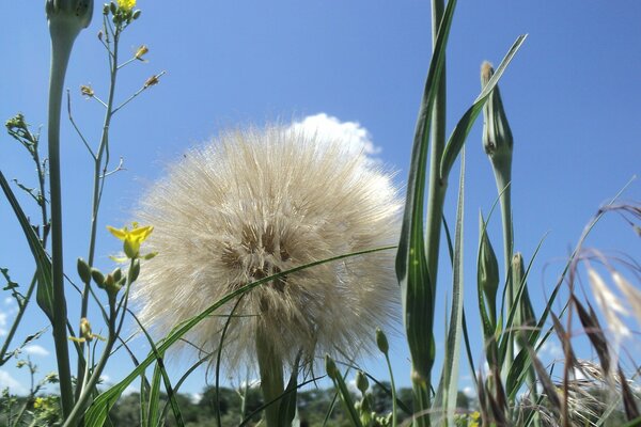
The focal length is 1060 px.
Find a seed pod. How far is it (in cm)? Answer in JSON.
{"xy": [495, 123], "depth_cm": 49.3}
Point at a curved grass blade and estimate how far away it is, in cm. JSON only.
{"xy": [473, 113], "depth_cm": 34.5}
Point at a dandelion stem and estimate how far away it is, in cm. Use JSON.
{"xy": [55, 198], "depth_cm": 34.8}
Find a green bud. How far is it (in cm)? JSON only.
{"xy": [487, 271], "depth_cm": 44.2}
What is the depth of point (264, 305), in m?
0.452
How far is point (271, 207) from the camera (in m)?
0.466
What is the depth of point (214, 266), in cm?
45.8
